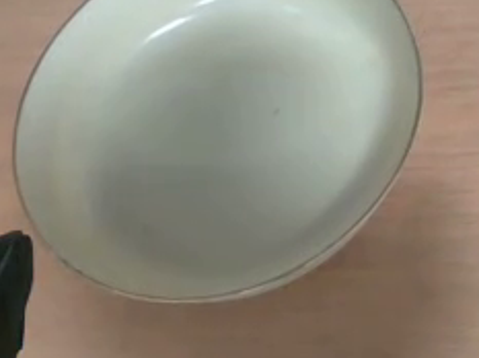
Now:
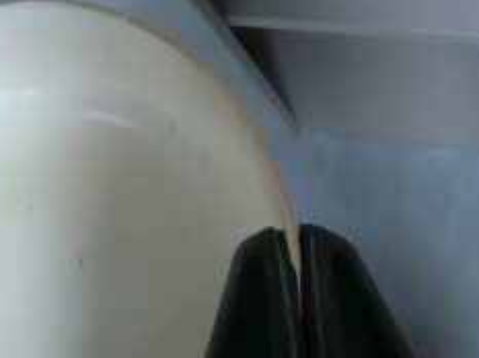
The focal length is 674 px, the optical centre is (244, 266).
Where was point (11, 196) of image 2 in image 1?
out of view
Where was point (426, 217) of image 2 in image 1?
out of view
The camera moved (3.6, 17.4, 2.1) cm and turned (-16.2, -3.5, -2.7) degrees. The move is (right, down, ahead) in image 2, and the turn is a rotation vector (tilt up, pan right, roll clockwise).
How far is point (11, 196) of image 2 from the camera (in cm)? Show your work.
Match in image 1: out of view, so can't triangulate
Estimated depth ≈ 18.0 cm
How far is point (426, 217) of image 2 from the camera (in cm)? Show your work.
Match in image 1: out of view, so can't triangulate
Estimated depth ≈ 93.2 cm
